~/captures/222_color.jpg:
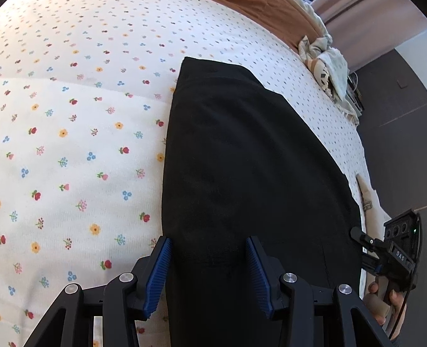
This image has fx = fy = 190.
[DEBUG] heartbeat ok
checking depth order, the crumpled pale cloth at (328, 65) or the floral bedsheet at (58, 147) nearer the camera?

the floral bedsheet

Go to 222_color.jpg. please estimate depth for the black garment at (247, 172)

16.0 cm

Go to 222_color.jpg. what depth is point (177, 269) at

11.2 cm

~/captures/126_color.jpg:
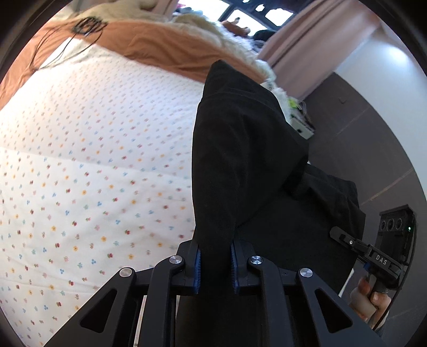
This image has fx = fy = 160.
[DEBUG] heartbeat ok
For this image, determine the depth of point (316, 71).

121.5 cm

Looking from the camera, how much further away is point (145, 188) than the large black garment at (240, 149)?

12.2 cm

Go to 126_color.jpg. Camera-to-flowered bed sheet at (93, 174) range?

21.5 cm

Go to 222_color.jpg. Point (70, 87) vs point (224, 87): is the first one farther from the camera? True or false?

false

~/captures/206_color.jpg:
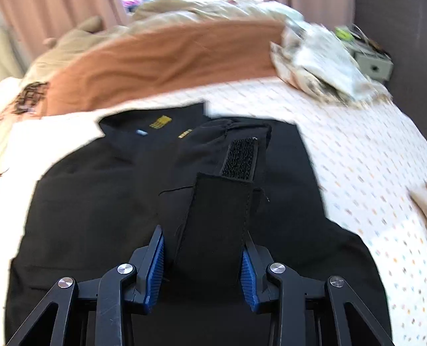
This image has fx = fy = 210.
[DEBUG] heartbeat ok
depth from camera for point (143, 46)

49.9 cm

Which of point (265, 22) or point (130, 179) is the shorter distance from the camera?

point (130, 179)

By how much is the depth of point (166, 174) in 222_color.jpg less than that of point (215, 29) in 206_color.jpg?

37.5 cm

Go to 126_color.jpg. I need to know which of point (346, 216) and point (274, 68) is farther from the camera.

point (274, 68)

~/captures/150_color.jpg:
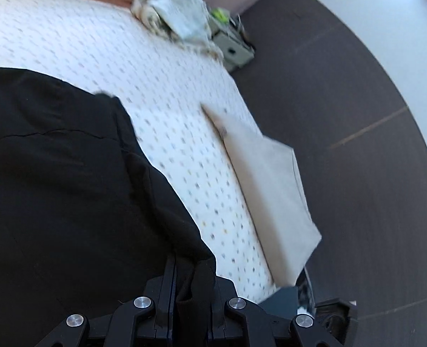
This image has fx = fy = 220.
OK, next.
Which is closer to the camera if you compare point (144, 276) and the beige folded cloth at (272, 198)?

point (144, 276)

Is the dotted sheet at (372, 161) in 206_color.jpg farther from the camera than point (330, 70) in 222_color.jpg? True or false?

false

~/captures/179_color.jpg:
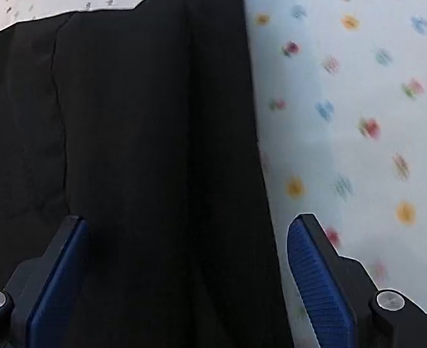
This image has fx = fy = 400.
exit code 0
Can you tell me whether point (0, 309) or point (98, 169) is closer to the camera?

point (0, 309)

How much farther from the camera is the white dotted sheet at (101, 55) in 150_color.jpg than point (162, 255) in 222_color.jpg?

27.1 cm

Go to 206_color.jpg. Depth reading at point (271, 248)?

22.5 cm

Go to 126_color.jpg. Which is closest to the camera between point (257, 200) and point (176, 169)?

point (257, 200)

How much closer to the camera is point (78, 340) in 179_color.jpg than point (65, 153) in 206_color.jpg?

29.5 cm

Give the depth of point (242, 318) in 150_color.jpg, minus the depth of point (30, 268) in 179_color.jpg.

-2.3 cm

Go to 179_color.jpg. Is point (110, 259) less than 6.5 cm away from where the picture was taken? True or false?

false

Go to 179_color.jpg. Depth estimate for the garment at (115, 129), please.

13.4 cm

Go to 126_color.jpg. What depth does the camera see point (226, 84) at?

14.8 cm

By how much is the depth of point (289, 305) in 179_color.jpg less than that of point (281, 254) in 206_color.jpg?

7.7 cm

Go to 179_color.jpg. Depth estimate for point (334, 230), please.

14.1 cm

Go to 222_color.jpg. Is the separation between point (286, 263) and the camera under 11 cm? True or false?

false

